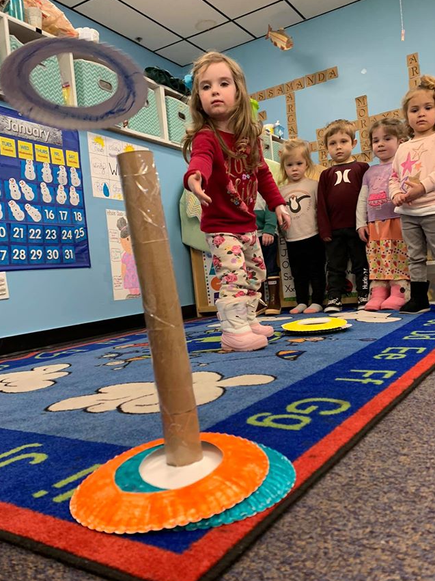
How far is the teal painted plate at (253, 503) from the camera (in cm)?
42.0
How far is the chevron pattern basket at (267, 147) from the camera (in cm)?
321.1
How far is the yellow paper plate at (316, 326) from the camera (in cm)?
140.9
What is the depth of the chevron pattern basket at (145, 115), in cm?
236.7
